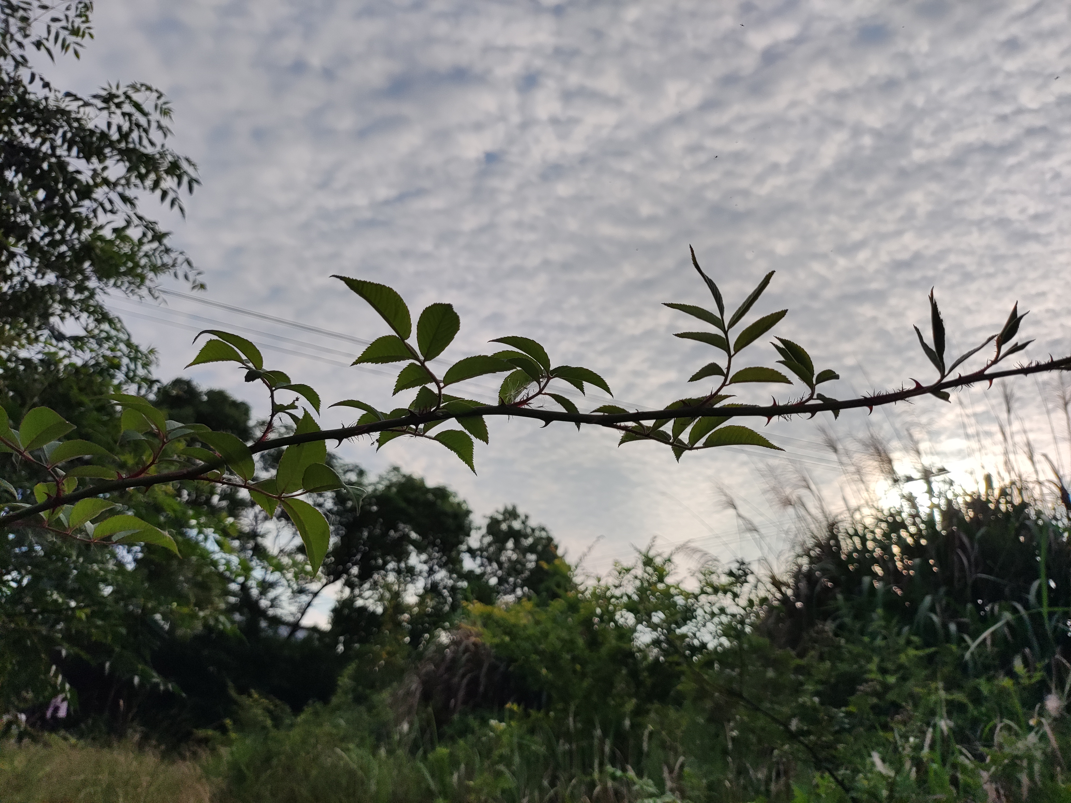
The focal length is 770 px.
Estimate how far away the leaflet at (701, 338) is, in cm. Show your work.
Edges: (673, 333), (729, 350)
Physical span: about 3.2 cm
Span in the image = sqrt((729 - 673)^2 + (350 - 333)^2) = 59 px
Distance = focal length * physical span / span in the image = 770 * 3.2 / 59 = 41.8 cm
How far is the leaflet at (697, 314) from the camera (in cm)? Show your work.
Edges: (662, 302), (723, 329)
Physical span: about 3.6 cm
Span in the image = sqrt((723 - 662)^2 + (329 - 302)^2) = 67 px
Distance = focal length * physical span / span in the image = 770 * 3.6 / 67 = 41.4 cm
